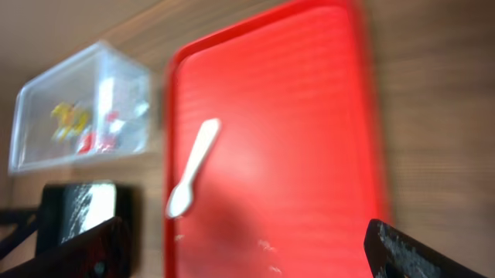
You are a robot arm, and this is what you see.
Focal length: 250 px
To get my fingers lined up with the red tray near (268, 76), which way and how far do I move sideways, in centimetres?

Relative to the jaws, the side-to-side position of the red tray near (268, 76) is 3.0 centimeters to the right.

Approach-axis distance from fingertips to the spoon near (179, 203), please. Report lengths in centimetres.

The along-axis distance from the fingertips to the spoon near (179, 203) works out to 23.3 centimeters.

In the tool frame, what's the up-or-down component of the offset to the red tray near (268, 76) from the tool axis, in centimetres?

The TCP, moving up or down in the tool frame to center on the red tray near (268, 76), needs to go 0.5 centimeters up.

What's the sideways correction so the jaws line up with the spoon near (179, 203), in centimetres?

To line the gripper up with the spoon near (179, 203), it needs to move 10.1 centimeters to the left.

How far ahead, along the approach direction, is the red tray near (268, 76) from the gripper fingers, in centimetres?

In the gripper's forward direction, the gap from the tips to the red tray near (268, 76) measures 27.5 centimeters.

